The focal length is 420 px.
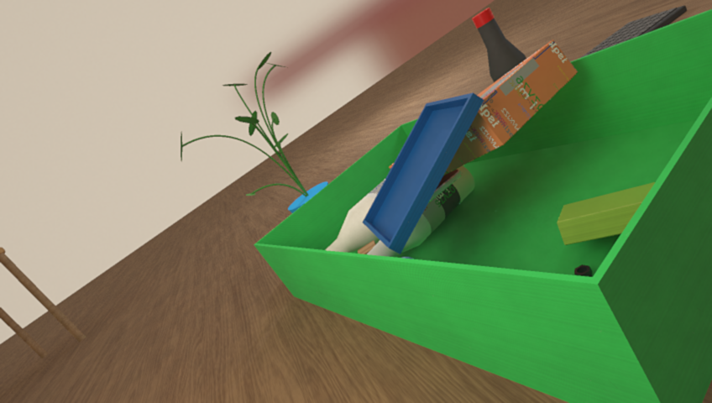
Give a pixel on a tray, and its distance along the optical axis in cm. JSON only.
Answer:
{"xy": [417, 168], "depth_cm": 51.3}

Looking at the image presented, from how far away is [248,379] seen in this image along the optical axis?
58.9 centimetres

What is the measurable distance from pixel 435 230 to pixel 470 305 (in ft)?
1.12

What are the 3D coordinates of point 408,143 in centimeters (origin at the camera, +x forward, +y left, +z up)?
(56.7, -7.1, 7.8)

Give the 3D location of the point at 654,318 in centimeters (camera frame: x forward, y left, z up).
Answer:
(22.6, -16.1, -6.3)

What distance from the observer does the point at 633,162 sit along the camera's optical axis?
0.49m

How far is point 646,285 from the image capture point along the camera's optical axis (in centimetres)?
22.4

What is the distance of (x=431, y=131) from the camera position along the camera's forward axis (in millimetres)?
533

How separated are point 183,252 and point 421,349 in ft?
6.38

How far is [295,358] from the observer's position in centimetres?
56.3

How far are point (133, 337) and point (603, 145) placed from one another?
1242 millimetres

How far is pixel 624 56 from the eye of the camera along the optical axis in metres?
0.50

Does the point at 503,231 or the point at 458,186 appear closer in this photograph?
the point at 503,231

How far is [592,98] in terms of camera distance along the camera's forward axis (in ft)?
1.85

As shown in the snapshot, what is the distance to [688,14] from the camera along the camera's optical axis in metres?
0.82

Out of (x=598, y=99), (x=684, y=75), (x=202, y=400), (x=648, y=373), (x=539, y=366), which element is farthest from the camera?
(x=202, y=400)

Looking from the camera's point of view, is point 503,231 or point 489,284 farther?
point 503,231

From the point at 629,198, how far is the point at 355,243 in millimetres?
410
